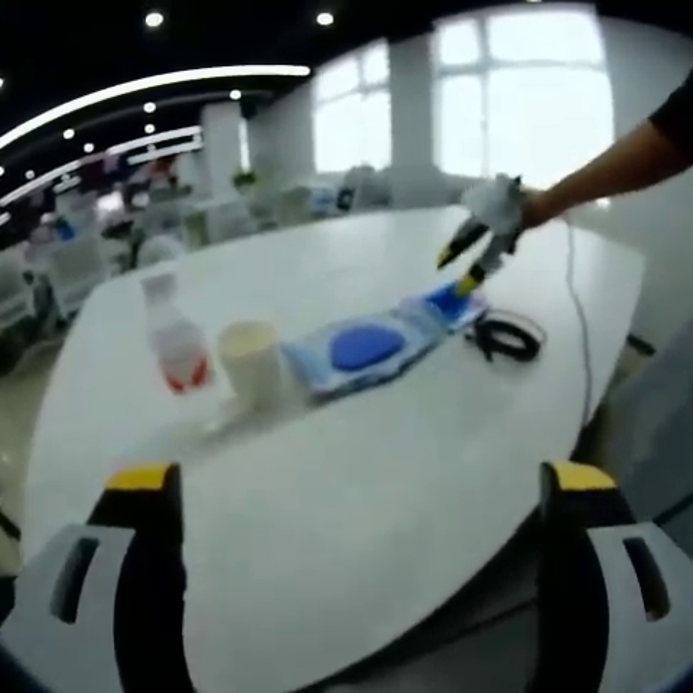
the white paper cup length = 0.094 metres.
range to the white paper cup = 0.304 metres.
